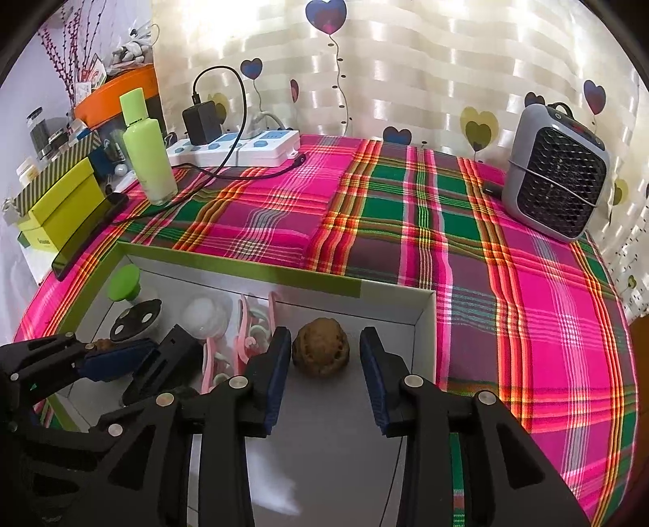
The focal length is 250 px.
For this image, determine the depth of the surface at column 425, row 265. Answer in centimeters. Approximately 16.9 centimeters
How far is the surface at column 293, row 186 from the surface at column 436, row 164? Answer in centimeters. Approximately 18.9 centimeters
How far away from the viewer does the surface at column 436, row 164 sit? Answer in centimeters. Approximately 28.2 centimeters
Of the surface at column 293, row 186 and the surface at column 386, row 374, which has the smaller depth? The surface at column 386, row 374
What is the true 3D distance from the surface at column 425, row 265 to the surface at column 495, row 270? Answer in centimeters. Approximately 6.4 centimeters
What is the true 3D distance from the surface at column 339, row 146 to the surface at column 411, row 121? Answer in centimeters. Approximately 12.5 centimeters
